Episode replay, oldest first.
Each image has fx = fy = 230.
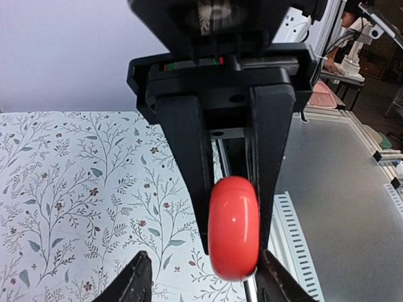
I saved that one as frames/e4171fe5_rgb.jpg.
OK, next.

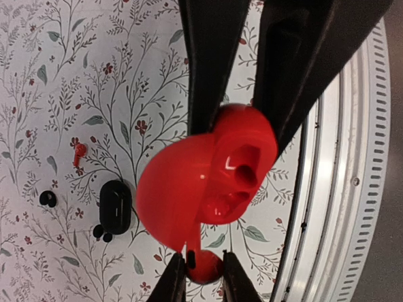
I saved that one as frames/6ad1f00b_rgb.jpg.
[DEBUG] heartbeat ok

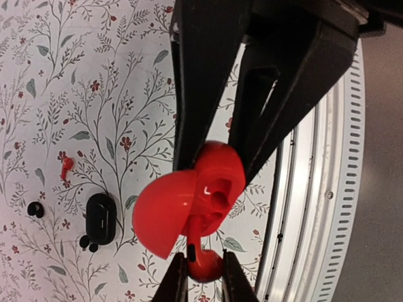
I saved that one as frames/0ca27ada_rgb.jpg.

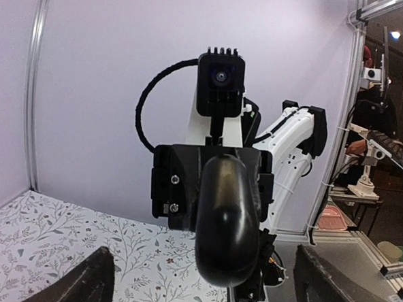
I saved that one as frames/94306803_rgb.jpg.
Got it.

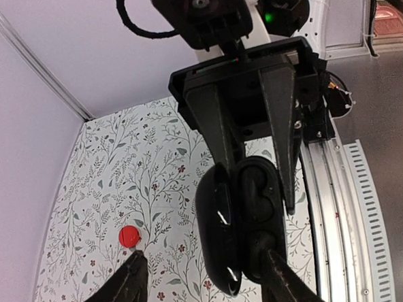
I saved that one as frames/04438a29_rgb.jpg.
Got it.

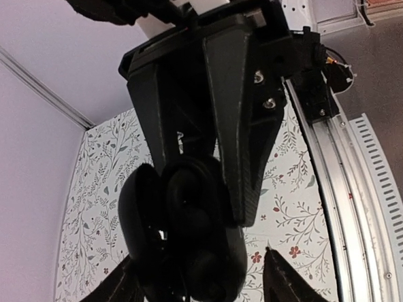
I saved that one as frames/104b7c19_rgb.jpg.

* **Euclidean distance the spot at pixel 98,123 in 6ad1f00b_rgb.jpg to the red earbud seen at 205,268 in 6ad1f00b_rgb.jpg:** 23.9 cm
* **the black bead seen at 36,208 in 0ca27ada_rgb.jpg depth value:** 26.9 cm
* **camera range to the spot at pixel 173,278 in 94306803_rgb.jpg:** 47.8 cm
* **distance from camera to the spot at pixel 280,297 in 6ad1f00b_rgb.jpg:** 26.1 cm
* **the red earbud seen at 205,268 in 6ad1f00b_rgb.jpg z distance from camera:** 8.0 cm
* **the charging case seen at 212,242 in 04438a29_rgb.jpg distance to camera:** 9.4 cm
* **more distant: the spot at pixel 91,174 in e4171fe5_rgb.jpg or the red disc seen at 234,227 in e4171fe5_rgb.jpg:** the spot at pixel 91,174 in e4171fe5_rgb.jpg
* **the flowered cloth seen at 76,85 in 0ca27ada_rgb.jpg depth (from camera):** 27.4 cm
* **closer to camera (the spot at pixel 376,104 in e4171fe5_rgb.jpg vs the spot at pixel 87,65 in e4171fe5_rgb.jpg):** the spot at pixel 87,65 in e4171fe5_rgb.jpg
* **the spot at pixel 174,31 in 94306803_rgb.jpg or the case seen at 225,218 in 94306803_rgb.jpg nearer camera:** the case seen at 225,218 in 94306803_rgb.jpg
